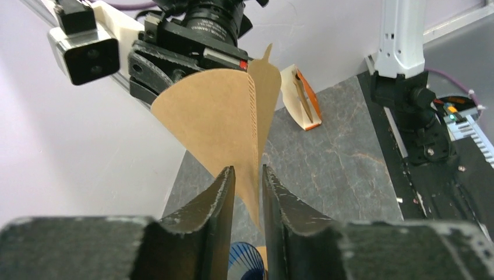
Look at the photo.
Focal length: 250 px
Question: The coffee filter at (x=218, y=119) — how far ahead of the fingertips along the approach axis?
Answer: Roughly 1.0 in ahead of the tips.

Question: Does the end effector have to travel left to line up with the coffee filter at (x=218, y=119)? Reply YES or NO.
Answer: YES.

